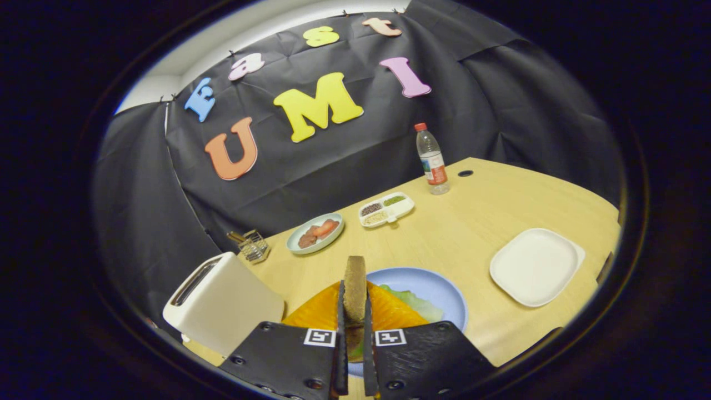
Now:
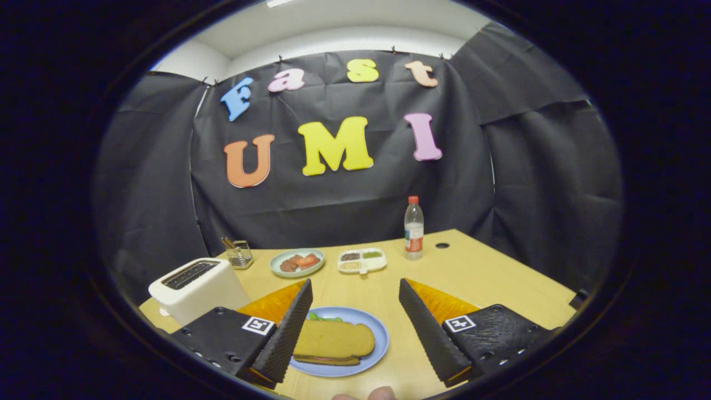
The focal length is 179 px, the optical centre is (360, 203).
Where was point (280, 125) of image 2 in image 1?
[254, 105]
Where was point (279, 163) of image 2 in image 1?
[264, 141]
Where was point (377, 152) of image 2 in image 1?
[364, 99]
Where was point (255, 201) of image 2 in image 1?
[254, 186]
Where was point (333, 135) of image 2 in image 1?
[312, 96]
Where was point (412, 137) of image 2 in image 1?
[395, 79]
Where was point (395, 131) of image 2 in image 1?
[375, 77]
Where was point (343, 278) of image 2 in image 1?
[371, 234]
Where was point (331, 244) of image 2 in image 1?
[346, 203]
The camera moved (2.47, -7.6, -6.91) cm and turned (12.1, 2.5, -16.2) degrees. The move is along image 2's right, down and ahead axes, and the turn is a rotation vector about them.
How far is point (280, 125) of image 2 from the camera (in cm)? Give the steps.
Same point in image 1: (254, 105)
Lens distortion: too large to triangulate
Depth by eye ~ 80.9 cm
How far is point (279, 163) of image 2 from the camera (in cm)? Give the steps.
Same point in image 1: (264, 141)
Lens distortion: too large to triangulate
Depth by eye ~ 83.3 cm
